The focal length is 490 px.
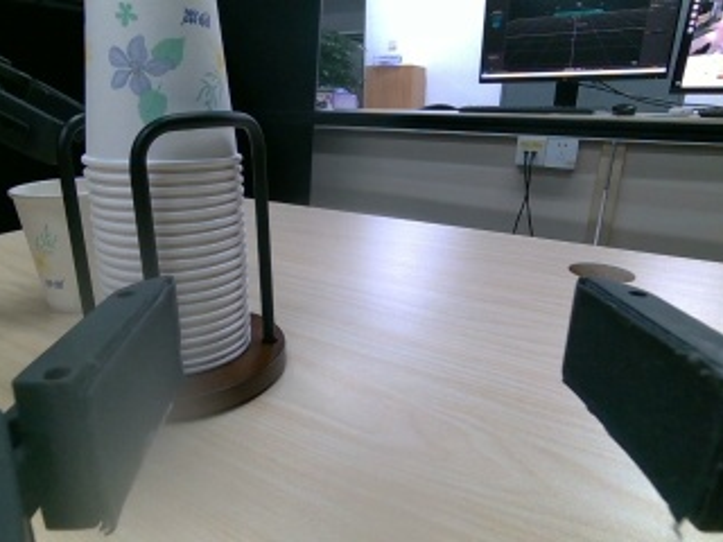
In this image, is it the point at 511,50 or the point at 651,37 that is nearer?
the point at 651,37

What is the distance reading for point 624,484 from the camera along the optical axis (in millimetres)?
187

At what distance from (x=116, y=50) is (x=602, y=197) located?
4.935ft

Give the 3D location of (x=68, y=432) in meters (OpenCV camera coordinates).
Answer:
(-0.038, 0.021, 0.061)

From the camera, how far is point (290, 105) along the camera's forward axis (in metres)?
1.46

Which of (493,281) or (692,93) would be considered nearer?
(493,281)

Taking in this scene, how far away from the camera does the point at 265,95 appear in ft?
4.77

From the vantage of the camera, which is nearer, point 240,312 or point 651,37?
point 240,312

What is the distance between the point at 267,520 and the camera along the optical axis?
0.16m

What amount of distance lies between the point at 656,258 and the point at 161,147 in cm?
44.4

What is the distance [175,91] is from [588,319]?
0.18 meters

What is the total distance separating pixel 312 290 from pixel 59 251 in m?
0.17

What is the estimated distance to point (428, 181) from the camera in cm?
166.8

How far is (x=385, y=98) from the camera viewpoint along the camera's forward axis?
421.0 centimetres

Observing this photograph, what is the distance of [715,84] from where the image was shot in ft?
4.94

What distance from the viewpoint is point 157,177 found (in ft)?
0.64

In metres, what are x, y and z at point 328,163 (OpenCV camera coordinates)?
(-0.124, -0.398, 1.816)

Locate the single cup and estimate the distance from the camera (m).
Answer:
[44, 242], 0.289 m
